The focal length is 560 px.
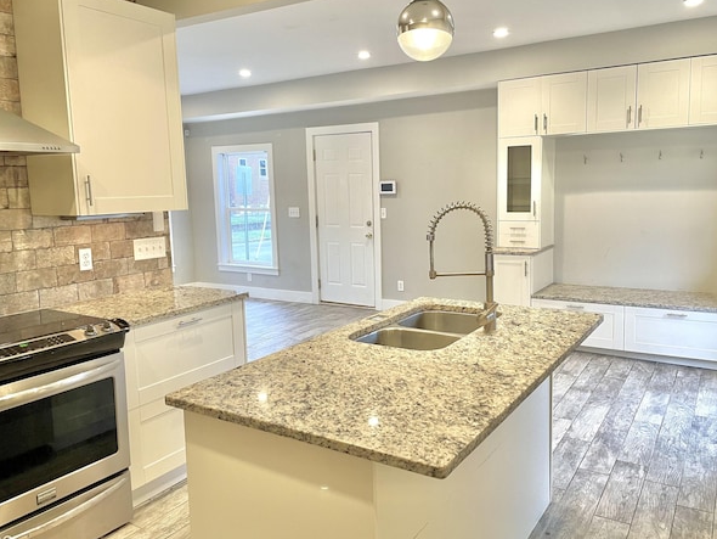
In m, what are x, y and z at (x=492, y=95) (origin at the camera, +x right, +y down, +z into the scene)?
(1.33, -1.72, 5.50)

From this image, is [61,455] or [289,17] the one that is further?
[289,17]

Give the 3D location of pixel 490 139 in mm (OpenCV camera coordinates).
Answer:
(1329, -1311, 5591)

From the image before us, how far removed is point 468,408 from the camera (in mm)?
1426

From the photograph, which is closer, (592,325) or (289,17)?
(592,325)

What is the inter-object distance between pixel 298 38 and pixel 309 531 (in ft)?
13.4

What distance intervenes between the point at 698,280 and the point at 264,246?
16.5 ft

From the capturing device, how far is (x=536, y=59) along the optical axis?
4.81 metres

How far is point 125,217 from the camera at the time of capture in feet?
10.4

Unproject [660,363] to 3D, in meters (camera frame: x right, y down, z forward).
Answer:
(2.46, 0.76, 4.50)

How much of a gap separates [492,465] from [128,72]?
2430 millimetres

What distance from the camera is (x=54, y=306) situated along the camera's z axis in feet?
9.20

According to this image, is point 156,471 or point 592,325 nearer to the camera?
point 592,325

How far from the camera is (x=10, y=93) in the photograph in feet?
8.78

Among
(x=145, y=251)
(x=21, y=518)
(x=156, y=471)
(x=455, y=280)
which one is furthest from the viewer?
(x=455, y=280)

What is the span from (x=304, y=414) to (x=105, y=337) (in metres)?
1.25

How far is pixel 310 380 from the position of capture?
65.8 inches

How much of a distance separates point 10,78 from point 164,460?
1969mm

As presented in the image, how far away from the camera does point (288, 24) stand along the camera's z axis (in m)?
4.19

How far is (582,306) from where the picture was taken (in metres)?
4.66

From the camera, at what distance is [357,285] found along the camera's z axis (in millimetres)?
6686

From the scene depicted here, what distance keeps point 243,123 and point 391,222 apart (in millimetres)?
2514

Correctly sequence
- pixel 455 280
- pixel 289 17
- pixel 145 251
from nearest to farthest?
pixel 145 251 < pixel 289 17 < pixel 455 280
